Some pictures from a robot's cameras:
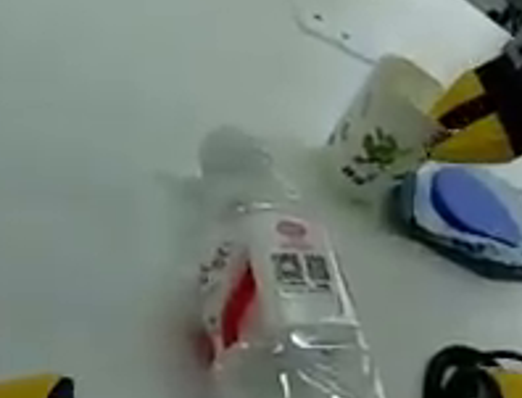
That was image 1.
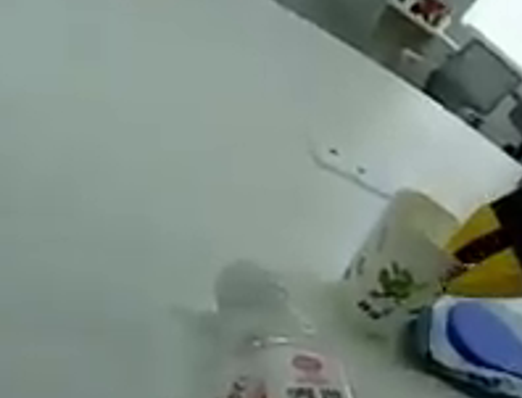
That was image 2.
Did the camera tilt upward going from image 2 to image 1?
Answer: no
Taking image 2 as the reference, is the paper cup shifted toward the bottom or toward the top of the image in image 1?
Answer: toward the top
